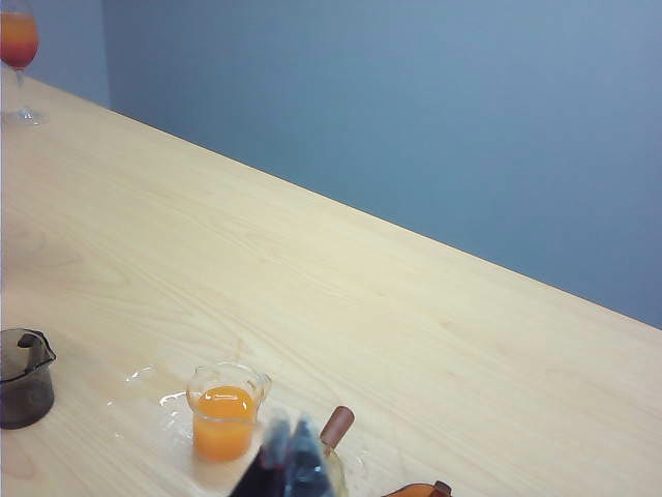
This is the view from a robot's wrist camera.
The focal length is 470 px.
Q: How far is the orange cup at (226, 412) from where the picture was taken, in centimeters?
A: About 38.2 cm.
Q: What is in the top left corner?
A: A stemmed glass with a drink
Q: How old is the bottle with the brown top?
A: Can't tell from the photo
Q: Is the orange cup at (226, 412) small enough across to fit a 4 cm opening?
A: No.
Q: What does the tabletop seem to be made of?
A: Light-coloured wood
